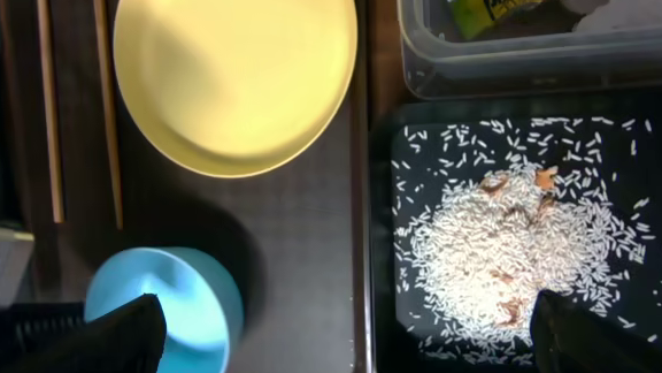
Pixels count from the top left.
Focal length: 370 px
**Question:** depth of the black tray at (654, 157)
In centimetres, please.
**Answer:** 21.7

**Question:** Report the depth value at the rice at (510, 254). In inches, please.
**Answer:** 9.5

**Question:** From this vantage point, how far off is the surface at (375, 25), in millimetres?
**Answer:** 253

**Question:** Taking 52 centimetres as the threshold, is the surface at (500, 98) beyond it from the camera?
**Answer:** no

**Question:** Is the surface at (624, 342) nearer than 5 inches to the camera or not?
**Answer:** yes

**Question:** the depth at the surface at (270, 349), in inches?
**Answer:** 11.7

